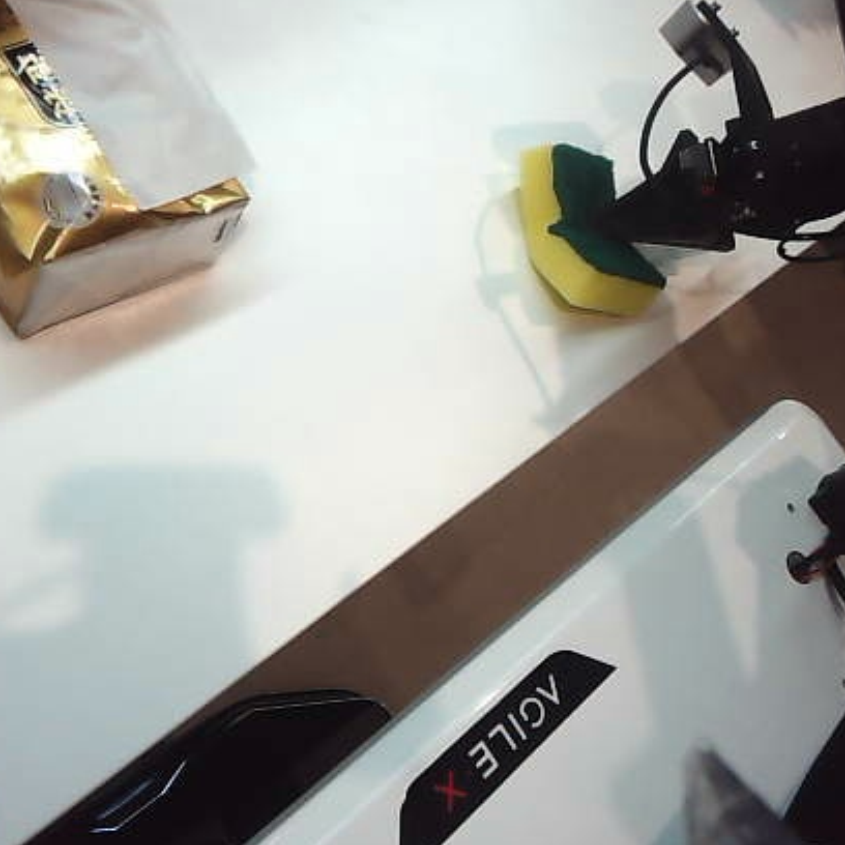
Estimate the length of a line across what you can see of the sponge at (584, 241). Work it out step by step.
True span ≈ 10.6 cm
Edges: (541, 147), (618, 313)
Span in the image = √((618 − 541)² + (313 − 147)²) = 183 px
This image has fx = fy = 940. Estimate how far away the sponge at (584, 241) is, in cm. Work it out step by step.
Depth = focal length × true span / span in the image = 940 × 10.6 / 183 = 54.4 cm
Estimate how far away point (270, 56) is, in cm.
51.0
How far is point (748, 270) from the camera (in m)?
0.642
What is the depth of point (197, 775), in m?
0.955
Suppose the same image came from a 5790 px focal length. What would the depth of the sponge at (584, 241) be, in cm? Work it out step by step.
Depth = focal length × true span / span in the image = 5790 × 10.6 / 183 = 335.4 cm
